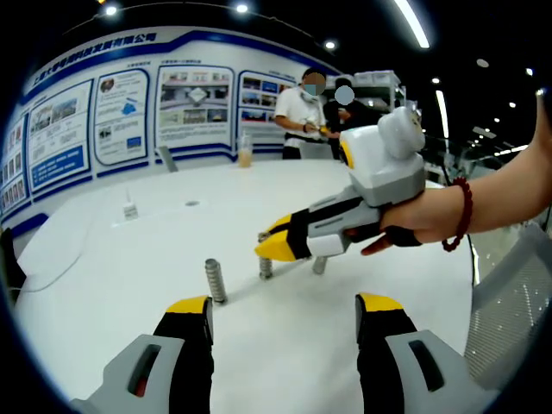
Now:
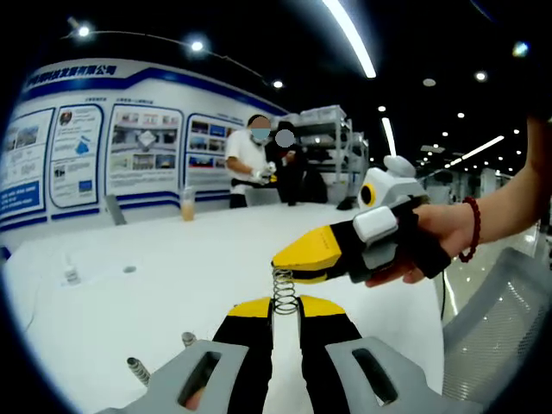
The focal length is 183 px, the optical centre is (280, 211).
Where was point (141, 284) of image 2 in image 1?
[206, 213]
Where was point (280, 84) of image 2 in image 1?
[333, 46]
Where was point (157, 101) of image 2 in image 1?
[205, 60]
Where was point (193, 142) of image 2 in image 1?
[245, 97]
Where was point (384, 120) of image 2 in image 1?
[437, 92]
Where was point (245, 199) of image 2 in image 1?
[299, 152]
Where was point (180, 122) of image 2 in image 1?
[231, 78]
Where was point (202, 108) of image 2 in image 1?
[252, 65]
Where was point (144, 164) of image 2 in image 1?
[195, 118]
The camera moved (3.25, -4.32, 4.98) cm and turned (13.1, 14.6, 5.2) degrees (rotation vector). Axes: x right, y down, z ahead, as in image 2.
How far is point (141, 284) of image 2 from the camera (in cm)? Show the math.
In image 1: (206, 213)
Lens distortion: too large to triangulate
Depth by eye ≈ 27.9 cm
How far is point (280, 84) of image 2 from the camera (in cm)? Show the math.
In image 1: (333, 46)
Lens distortion: too large to triangulate
Depth by eye ≈ 252.4 cm
